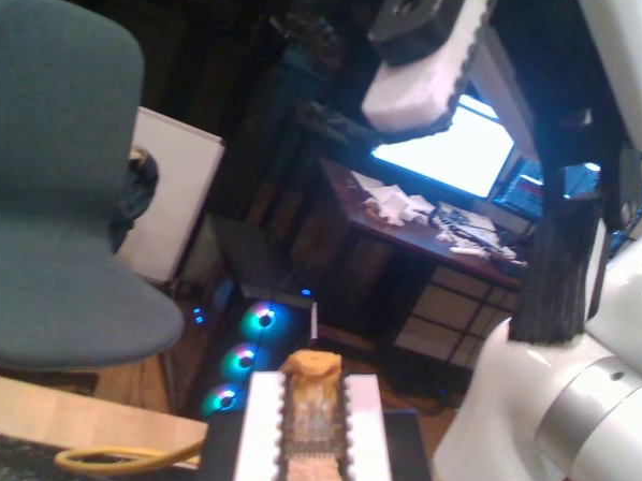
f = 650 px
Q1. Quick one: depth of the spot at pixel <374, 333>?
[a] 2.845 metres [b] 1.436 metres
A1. a

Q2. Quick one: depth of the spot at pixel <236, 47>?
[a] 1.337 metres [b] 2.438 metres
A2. b

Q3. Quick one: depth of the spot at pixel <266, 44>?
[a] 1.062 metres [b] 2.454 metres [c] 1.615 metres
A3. b

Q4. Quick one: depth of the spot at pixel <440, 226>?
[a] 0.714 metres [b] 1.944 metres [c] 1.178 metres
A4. b

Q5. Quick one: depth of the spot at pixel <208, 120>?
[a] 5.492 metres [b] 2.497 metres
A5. b

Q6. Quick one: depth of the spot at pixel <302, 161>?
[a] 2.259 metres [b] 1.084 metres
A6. a

